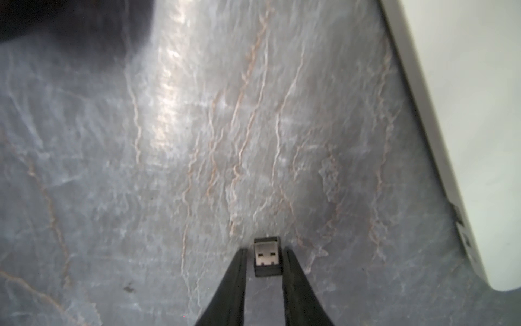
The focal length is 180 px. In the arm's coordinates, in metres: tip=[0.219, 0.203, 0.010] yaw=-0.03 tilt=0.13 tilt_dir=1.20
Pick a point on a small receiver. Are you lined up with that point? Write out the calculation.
Small receiver: pixel (267, 255)
Spot straight below the gripper: (263, 262)
Offset right in the image ~ 0.002 m
Offset up in the image ~ 0.007 m
Image right, in the arm's axes = (cos(yaw), sin(yaw)) = (cos(-0.03), sin(-0.03)) = (1.000, -0.030)
Image up, in the arm's axes = (-sin(yaw), cos(yaw)) = (0.030, 1.000)
Move = offset right * image right + offset up * image up = 0.002 * (1.000, -0.030) + 0.007 * (0.030, 1.000) = (0.002, 0.007) m
New position = tip + move = (0.219, 0.203) + (0.002, 0.007) = (0.221, 0.210) m
Distance to move = sqrt(0.002**2 + 0.007**2) = 0.007 m
Lined up (within 0.02 m)? 0.007 < 0.02, so yes
